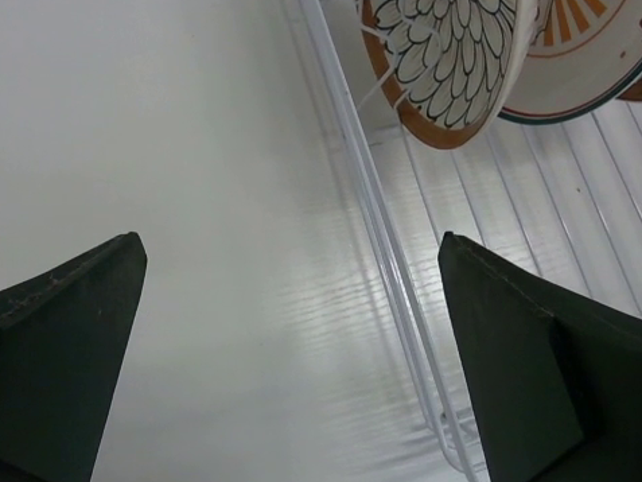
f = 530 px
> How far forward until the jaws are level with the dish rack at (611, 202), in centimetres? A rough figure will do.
16 cm
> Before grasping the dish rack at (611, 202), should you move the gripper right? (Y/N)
Y
